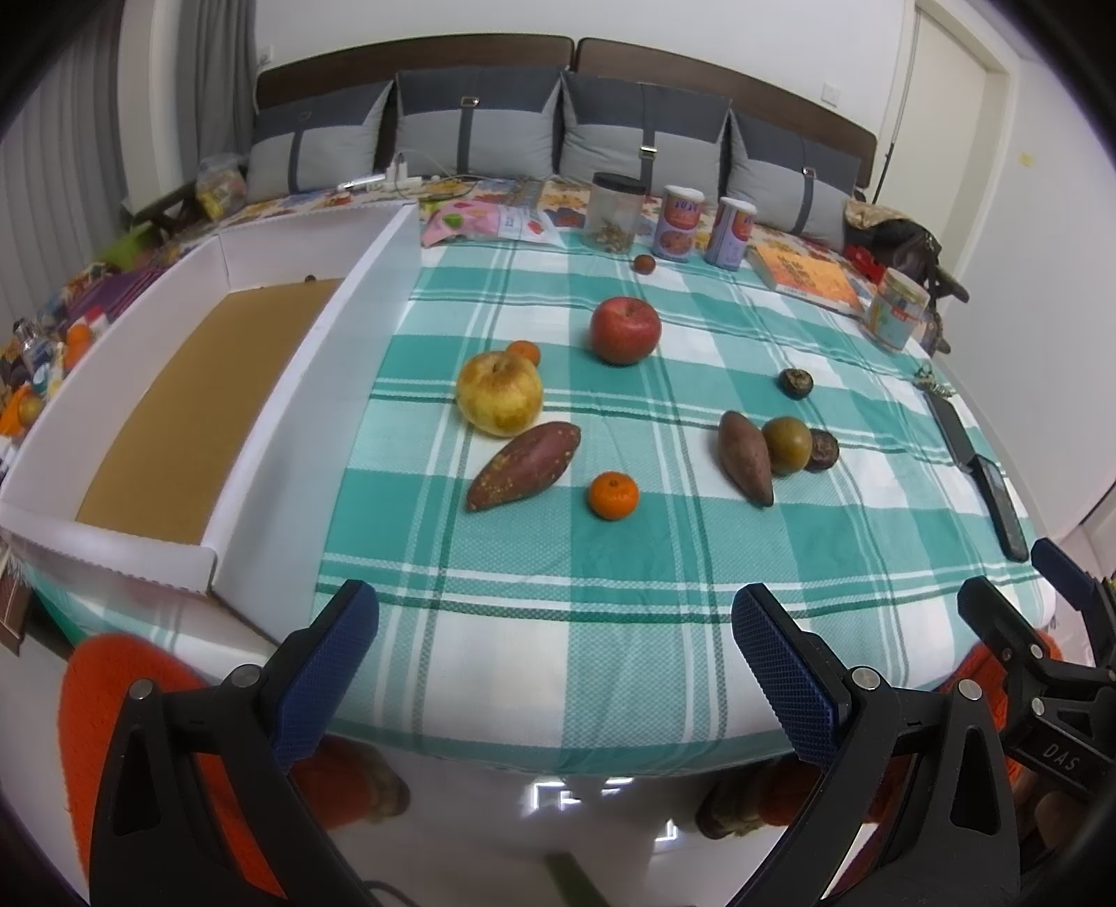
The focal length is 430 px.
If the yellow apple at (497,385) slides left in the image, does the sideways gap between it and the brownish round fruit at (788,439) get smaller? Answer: no
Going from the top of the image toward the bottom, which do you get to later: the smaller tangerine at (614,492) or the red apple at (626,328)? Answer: the smaller tangerine
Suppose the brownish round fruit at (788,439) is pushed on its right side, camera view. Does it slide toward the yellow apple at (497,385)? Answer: yes
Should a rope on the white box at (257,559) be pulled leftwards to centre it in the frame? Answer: no
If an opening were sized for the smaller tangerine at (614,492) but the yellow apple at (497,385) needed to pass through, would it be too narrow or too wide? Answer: too narrow
